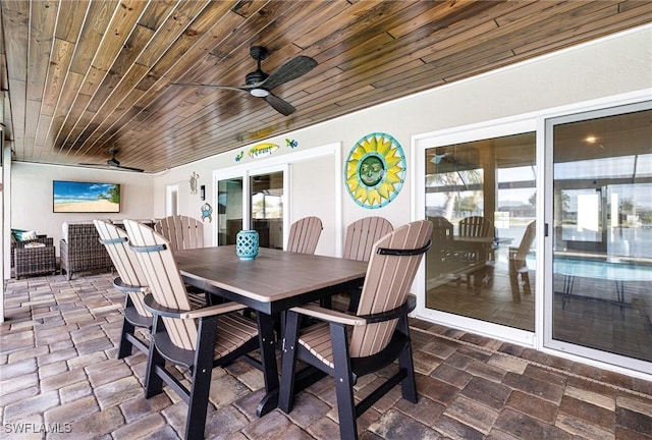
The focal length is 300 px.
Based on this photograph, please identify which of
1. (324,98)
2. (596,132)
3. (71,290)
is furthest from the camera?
(71,290)

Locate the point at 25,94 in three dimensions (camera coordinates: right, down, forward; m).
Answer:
(-3.06, -1.28, 3.11)

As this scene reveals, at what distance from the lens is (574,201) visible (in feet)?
8.09

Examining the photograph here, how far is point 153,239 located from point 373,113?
9.67 ft

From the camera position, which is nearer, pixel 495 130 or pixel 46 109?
pixel 495 130

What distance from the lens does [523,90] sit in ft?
8.61

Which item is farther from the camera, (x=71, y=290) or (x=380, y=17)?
(x=71, y=290)

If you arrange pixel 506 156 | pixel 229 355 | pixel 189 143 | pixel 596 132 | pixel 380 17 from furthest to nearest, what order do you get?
pixel 189 143 → pixel 506 156 → pixel 596 132 → pixel 380 17 → pixel 229 355

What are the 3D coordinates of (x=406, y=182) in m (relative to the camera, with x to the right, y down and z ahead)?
(0.90, -0.42, 3.40)

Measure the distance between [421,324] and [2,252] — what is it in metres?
4.48

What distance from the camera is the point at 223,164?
20.3 feet

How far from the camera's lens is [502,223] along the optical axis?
284cm

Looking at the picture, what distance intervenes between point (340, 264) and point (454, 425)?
1212 mm

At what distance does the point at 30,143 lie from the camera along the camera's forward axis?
17.2ft

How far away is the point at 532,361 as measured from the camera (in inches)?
95.3

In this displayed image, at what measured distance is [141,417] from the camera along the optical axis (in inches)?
68.5

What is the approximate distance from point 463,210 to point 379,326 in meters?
2.02

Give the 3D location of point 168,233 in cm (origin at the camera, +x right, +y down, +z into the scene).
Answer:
(-181, 16, 350)

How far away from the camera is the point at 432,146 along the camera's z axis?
10.8 feet

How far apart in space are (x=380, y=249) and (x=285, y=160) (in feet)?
12.2

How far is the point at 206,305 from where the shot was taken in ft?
7.79

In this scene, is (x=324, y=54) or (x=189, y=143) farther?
(x=189, y=143)

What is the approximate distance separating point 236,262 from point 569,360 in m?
2.78
